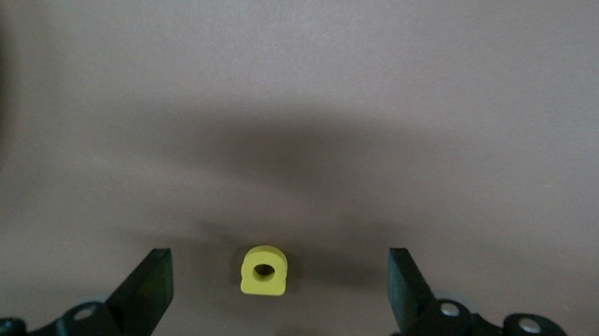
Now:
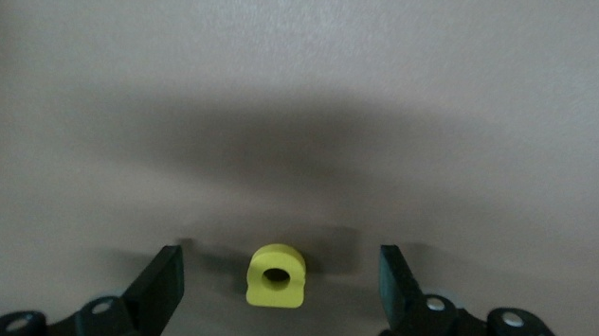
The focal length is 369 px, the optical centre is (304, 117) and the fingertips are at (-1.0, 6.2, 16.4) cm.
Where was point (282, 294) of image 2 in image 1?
[268, 284]
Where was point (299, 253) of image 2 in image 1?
[283, 252]
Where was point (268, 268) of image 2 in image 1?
[258, 264]
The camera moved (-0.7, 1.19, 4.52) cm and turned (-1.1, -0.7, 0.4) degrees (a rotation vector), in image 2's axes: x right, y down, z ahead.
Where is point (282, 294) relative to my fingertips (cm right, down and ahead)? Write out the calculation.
Match in image 1: (268, 284)
Lens distortion: small
Without the rotation = (268, 284) rotated by (1.1, 0.7, -0.4) degrees = (274, 276)
Shift in y = 276 - 294 = -18 px
Pixels from centre = 276 - 117 = 159 px
Depth = (focal length * move down - pixels from centre * move ahead) / shift = (369 * 1.19 - 159 * 4.52) / (-18) = (439.11 - 718.68) / (-18) = -279.57 / (-18) = 15.5 cm
Right of the camera = (x - centre x) * depth / focal length = (282 - 304) * 15.5 / 369 = -0.9 cm
Down from the camera = (y - centre y) * depth / focal length = (294 - 117) * 15.5 / 369 = 7.4 cm
From the fingertips = (right, down, depth) - fingertips = (-0.9, 7.4, 15.5) - (-1.0, 6.2, 16.4) = (0.1, 1.2, -0.9) cm
Would the fingertips close on that exact spot? maybe
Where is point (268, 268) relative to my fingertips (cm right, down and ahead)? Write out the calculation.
Match in image 1: (258, 264)
Lens distortion: small, but the point shifts too little to triangulate reliably
Depth by eye ~ 15.5 cm
Right of the camera = (x - centre x) * depth / focal length = (268 - 304) * 15.5 / 369 = -1.5 cm
Down from the camera = (y - centre y) * depth / focal length = (268 - 117) * 15.5 / 369 = 6.3 cm
From the fingertips = (right, down, depth) - fingertips = (-1.5, 6.3, 15.5) - (-1.0, 6.2, 16.4) = (-0.5, 0.1, -0.9) cm
Would the fingertips close on that exact spot? yes
